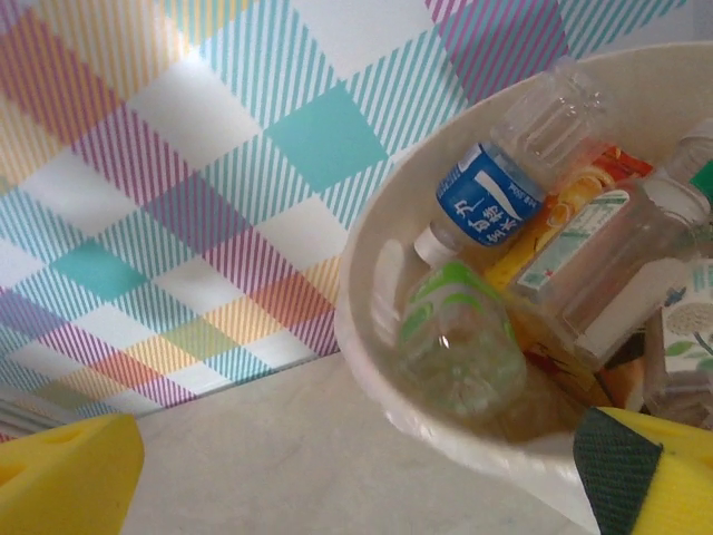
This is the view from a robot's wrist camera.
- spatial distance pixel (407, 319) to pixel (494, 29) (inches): 9.9
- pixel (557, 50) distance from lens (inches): 14.1
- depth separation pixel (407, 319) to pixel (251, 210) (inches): 8.6
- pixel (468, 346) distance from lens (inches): 8.7
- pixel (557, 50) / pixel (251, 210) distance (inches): 12.9
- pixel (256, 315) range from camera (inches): 24.3
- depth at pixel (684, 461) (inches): 2.6
